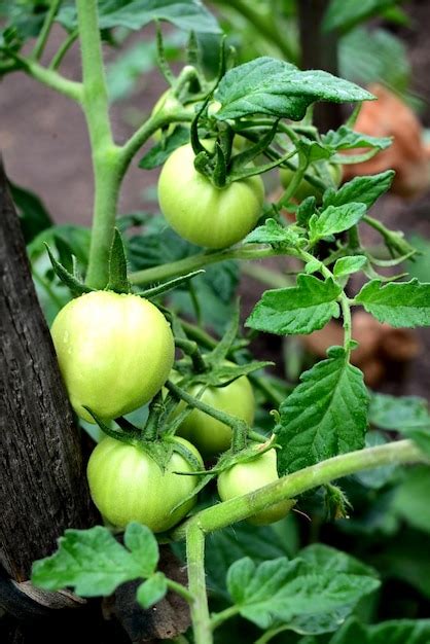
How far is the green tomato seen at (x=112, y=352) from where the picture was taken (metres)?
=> 0.549 m
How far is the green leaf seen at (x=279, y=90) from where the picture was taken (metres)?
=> 0.566 m
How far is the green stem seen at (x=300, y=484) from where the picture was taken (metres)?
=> 0.531 m
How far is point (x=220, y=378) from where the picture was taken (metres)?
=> 0.625 m
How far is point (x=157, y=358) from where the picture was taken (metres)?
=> 0.556 m
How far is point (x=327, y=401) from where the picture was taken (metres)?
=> 0.550 m
